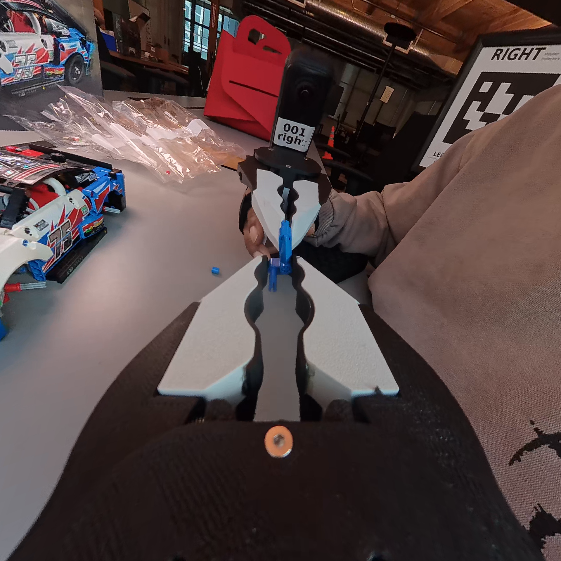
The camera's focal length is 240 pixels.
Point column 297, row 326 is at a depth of 262 millimeters.
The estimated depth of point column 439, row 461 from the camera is 51 millimeters.
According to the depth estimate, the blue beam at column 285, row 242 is 142 millimeters from the camera.
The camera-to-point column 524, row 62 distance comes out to 505 millimeters.
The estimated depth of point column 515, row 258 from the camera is 200 millimeters.
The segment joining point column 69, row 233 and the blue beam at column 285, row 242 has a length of 231 millimeters.
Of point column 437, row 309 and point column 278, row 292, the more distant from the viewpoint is point column 278, row 292.
